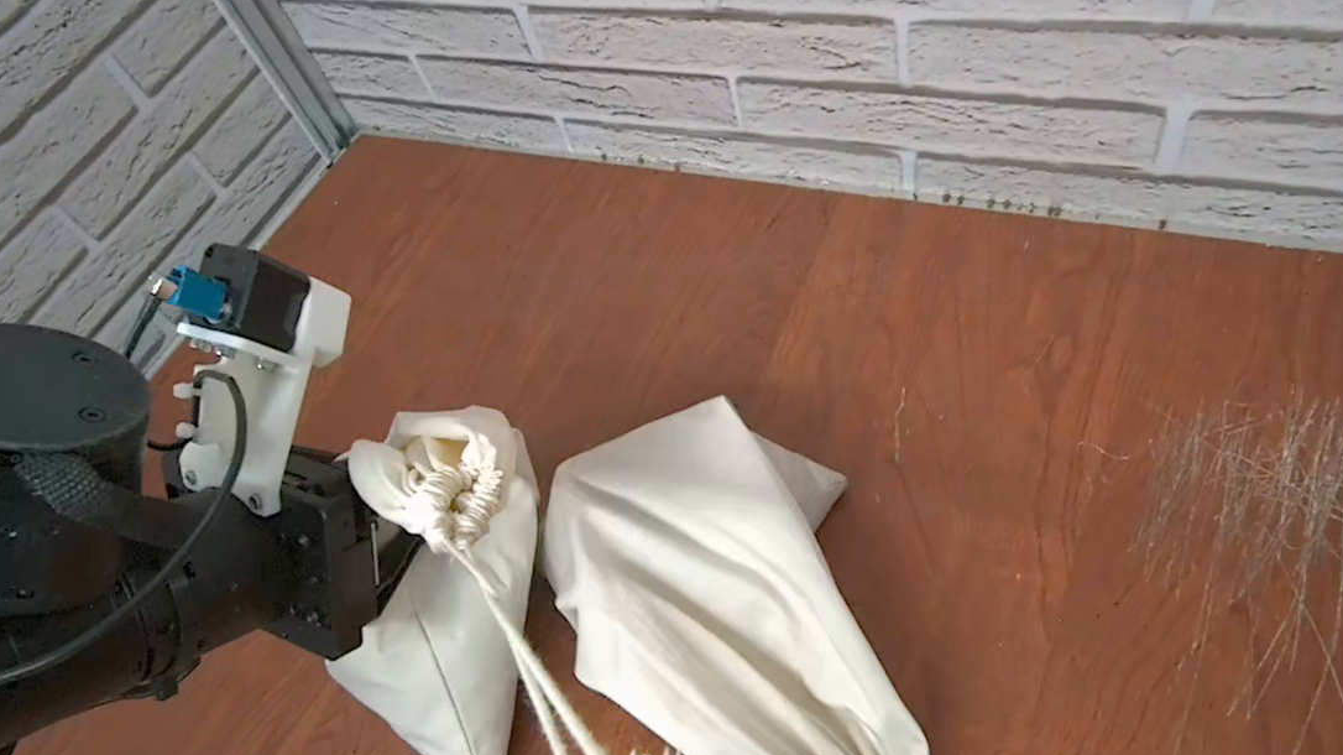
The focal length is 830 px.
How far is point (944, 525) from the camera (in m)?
0.477
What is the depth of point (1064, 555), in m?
0.452
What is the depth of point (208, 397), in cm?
31.5
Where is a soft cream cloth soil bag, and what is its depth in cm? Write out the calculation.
Location: (725, 644)
Edges: (612, 698), (855, 620)
Apparent span = √((855 − 612)² + (698 − 620)²) = 255 px
Actual span ≈ 11.4 cm
Depth = focal length × actual span ÷ apparent span = 830 × 11.4 ÷ 255 = 37.1 cm
